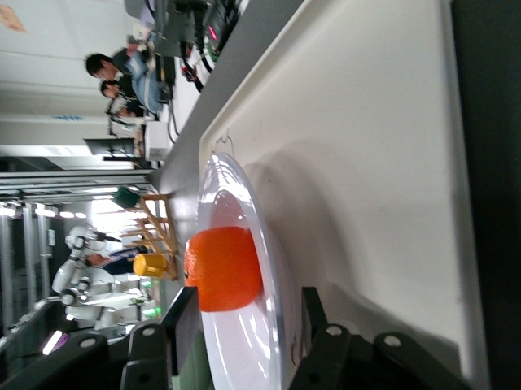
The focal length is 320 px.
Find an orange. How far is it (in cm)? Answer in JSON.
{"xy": [221, 262], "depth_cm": 23.1}
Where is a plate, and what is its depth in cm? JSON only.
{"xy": [250, 339], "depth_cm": 27.6}
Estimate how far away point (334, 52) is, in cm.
15.1
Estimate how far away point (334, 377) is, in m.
0.085
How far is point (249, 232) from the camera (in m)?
0.250
